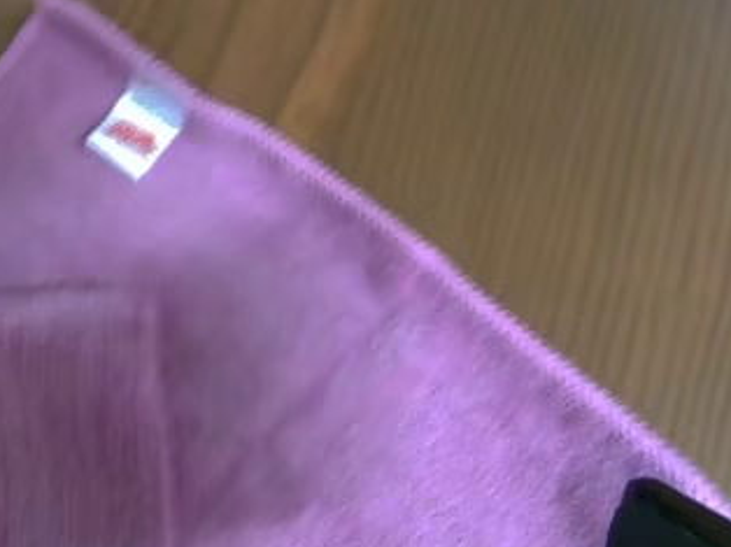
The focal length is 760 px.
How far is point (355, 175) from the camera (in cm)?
23.6
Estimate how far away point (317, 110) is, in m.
0.245
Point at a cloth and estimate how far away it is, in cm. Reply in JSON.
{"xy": [252, 455], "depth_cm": 21.3}
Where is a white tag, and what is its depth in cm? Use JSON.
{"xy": [133, 138], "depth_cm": 24.6}
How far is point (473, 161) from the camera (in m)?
0.235
